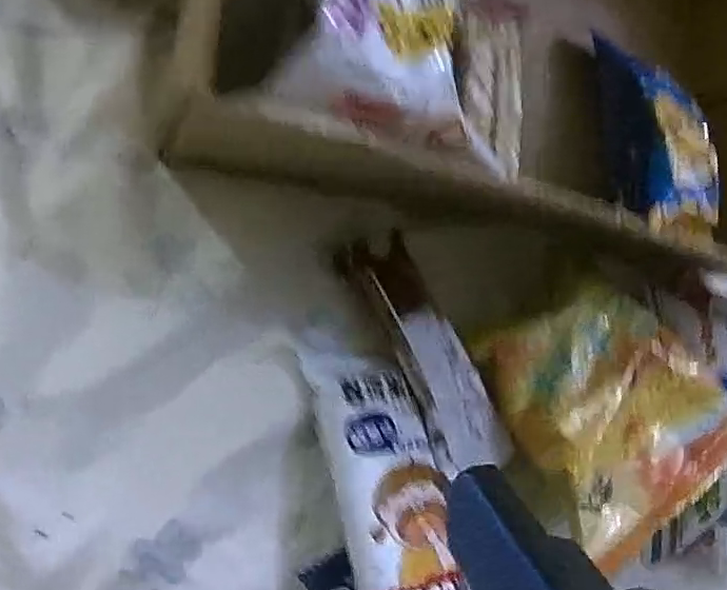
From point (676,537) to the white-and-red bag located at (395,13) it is 20.6 centimeters.
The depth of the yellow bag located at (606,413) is 19.7 centimeters.
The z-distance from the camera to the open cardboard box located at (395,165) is 16.0 centimeters.
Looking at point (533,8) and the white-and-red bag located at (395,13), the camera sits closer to the white-and-red bag located at (395,13).
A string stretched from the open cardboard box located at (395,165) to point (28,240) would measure 11.4 centimeters.
